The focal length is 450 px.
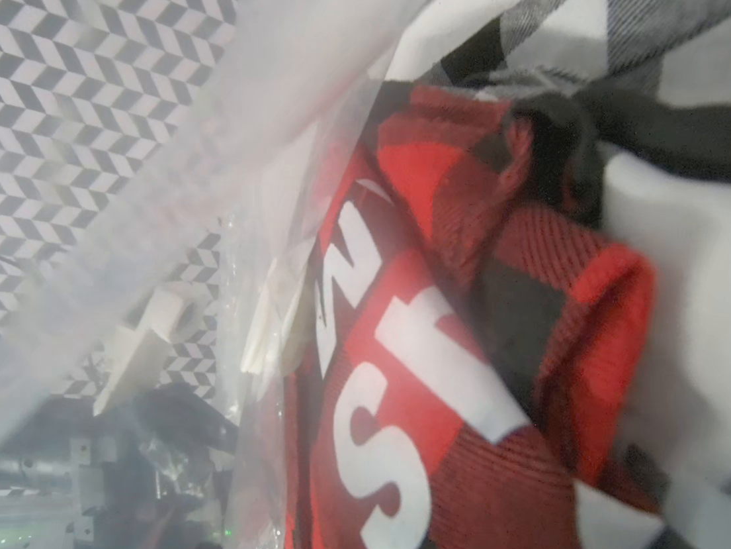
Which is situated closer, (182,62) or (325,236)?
(325,236)

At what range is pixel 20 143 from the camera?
485 mm

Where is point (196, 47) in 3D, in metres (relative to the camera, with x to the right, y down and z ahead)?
(-0.204, -0.253, 0.526)

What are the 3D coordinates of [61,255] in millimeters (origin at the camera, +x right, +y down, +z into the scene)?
(-390, -22, 530)

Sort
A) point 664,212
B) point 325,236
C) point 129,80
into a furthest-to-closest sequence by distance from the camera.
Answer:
point 129,80 → point 325,236 → point 664,212

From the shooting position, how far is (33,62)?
1.538 ft

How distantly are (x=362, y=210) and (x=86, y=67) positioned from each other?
1.785ft

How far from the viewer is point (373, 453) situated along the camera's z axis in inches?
3.09

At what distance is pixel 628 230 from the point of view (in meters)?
0.069

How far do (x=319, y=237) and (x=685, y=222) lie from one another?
79 millimetres

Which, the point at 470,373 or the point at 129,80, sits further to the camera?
the point at 129,80

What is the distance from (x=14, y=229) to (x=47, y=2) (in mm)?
242

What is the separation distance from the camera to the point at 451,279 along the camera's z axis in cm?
7.9

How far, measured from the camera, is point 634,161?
2.80 inches

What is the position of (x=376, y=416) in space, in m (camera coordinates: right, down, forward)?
(0.002, 0.024, 0.080)

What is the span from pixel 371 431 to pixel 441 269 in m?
0.030

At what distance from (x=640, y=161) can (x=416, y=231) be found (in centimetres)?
3.6

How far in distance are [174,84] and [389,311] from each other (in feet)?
1.812

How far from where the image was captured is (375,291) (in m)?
0.090

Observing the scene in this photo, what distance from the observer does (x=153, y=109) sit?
0.529 meters

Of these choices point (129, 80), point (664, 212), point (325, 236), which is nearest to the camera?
point (664, 212)

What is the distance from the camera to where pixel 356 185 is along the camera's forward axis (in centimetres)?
11.1
